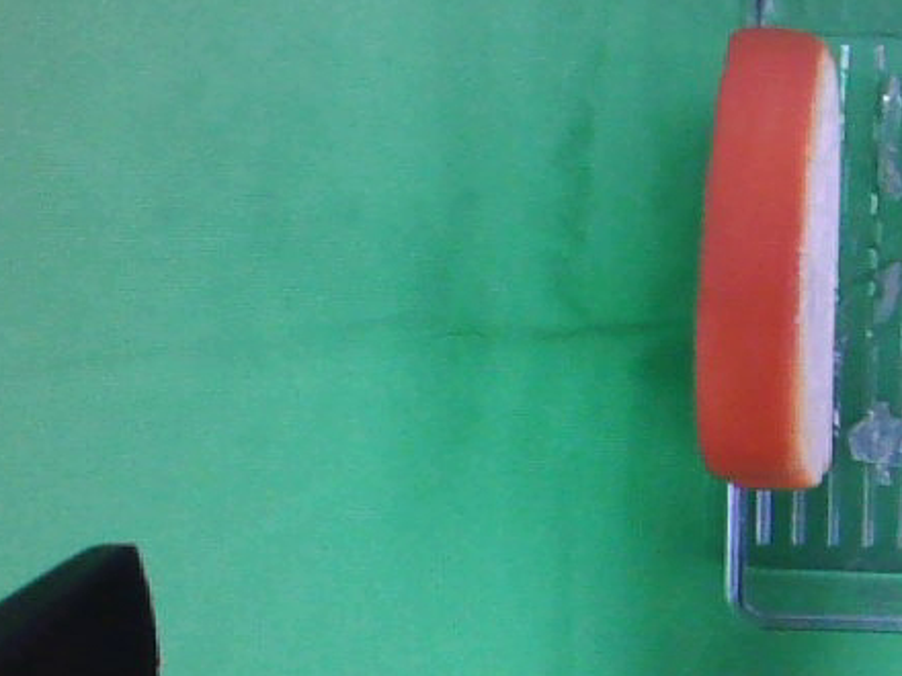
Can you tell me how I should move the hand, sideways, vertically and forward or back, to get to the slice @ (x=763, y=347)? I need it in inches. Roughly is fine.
2 to the right, 0 up, 3 forward
